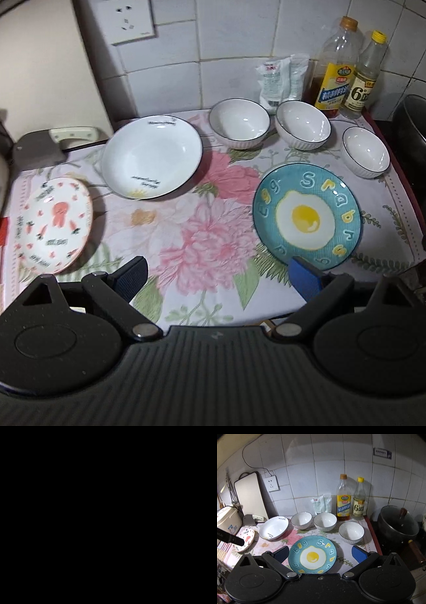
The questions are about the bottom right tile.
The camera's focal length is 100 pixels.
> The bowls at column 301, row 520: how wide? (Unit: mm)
Maybe 120 mm.
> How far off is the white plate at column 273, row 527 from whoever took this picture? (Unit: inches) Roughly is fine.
Estimated at 23 in.
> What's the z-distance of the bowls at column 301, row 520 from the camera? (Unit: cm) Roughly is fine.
57 cm or so.
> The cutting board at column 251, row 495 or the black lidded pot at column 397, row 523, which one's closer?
The black lidded pot is in front.
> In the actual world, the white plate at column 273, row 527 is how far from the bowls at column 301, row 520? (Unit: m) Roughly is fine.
Close to 0.19 m.
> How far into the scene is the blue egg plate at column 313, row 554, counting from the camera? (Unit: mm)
I'd estimate 405 mm.
